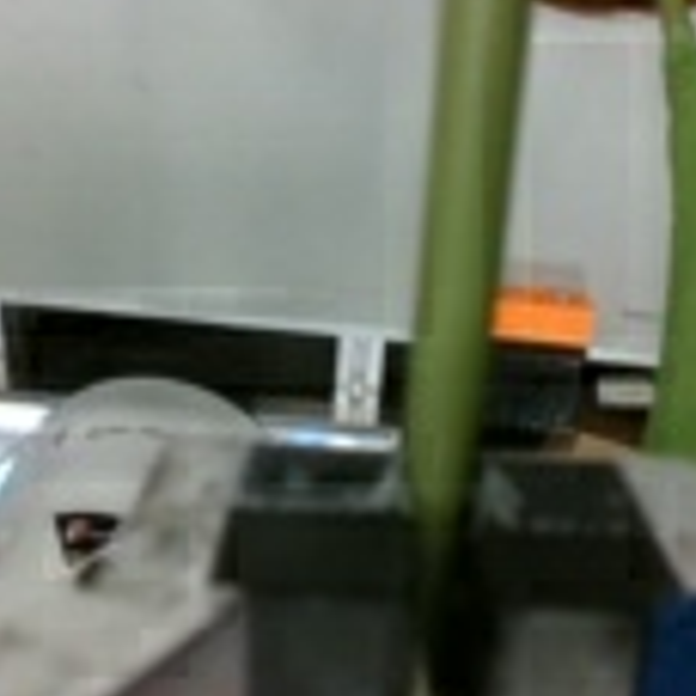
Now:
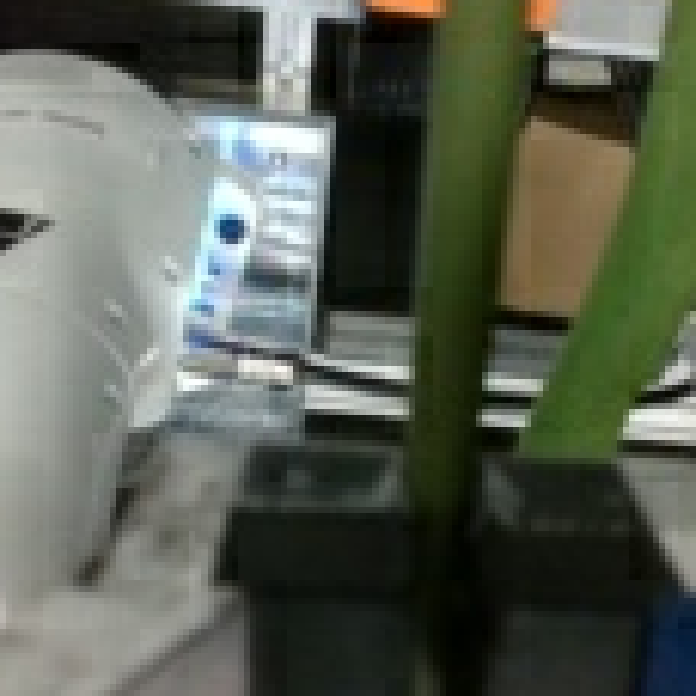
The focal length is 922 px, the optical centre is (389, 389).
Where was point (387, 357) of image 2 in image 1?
hidden
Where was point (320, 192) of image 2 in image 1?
hidden
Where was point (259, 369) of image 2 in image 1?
hidden
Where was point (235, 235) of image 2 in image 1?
hidden
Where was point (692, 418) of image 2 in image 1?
out of view
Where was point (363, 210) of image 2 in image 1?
hidden
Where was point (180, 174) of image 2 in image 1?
hidden
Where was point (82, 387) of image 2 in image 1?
hidden
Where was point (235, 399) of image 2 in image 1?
hidden
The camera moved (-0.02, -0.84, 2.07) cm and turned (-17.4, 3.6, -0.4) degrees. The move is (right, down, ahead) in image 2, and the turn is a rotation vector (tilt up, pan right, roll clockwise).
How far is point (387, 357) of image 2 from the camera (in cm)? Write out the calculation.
Match in image 1: hidden, so can't triangulate
Depth by eye ≈ 63.0 cm
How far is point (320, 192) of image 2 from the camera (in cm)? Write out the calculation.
Match in image 1: hidden, so can't triangulate
Depth by eye ≈ 46.9 cm
